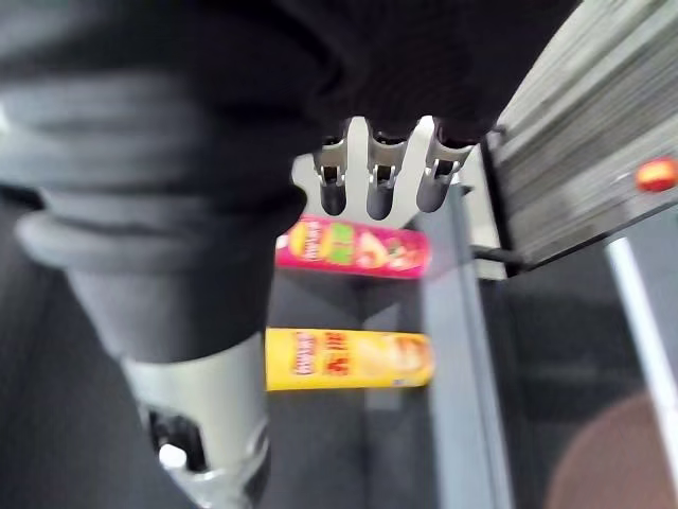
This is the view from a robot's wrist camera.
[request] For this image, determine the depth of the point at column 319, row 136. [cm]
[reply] 6.3 cm
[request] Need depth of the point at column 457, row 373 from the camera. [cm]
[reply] 39.3 cm
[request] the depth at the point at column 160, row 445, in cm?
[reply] 9.7 cm
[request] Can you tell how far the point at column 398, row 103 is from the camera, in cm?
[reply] 8.0 cm
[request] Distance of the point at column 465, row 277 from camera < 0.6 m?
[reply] Yes
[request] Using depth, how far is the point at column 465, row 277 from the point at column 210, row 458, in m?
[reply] 0.363 m
